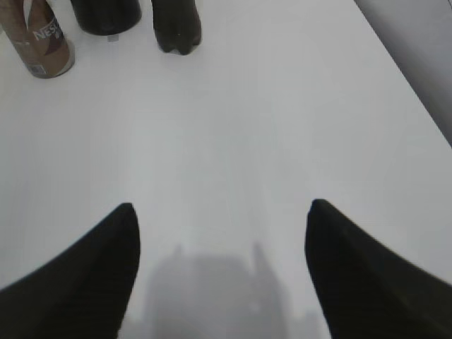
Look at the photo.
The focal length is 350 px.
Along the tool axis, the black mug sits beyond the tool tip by 37.9 centimetres.
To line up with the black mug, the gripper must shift left.
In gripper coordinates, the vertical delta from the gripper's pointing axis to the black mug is 5.1 centimetres up.
